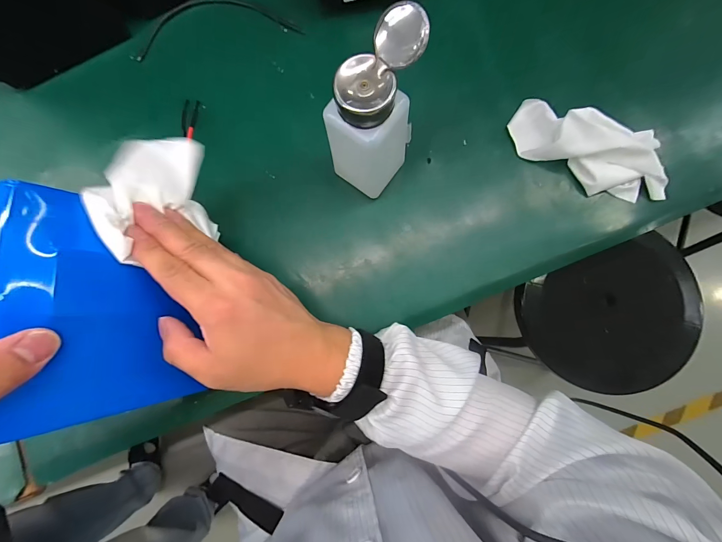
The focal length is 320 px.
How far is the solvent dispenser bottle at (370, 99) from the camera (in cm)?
25.0
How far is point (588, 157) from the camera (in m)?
0.28
